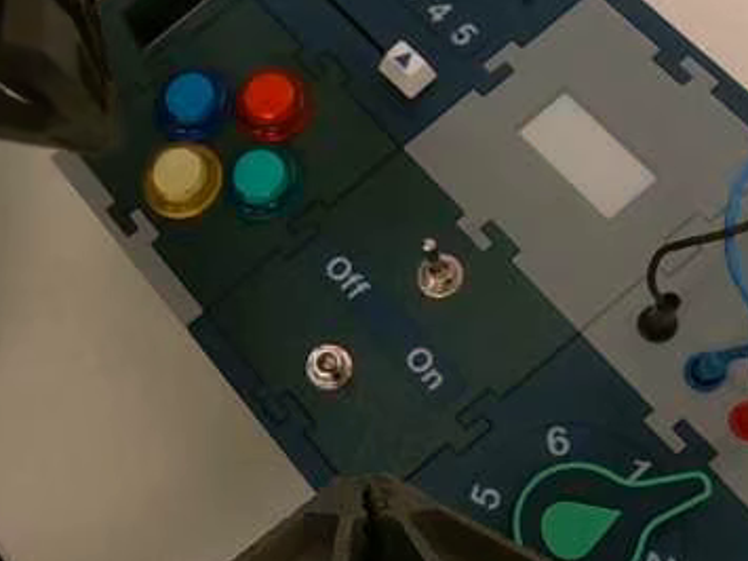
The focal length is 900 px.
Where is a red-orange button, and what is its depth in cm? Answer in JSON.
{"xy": [272, 98], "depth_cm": 35.7}
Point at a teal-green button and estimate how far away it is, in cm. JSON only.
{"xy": [262, 167], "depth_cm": 35.0}
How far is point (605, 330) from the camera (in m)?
0.323
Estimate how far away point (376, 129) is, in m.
0.356
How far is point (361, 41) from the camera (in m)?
0.366
